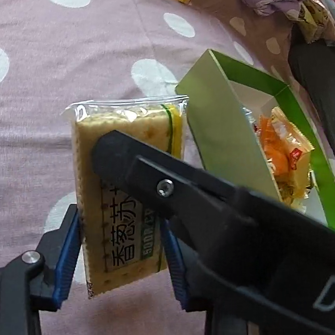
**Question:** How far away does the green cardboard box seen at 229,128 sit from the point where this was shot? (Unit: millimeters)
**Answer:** 228 mm

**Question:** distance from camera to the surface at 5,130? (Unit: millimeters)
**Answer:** 156 mm

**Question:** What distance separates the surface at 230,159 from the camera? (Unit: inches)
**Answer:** 9.0 in

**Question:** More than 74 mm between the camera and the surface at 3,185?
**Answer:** yep

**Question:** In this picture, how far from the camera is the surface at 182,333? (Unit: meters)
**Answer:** 0.163 m

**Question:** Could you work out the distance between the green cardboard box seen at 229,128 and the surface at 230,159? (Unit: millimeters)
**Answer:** 29 mm

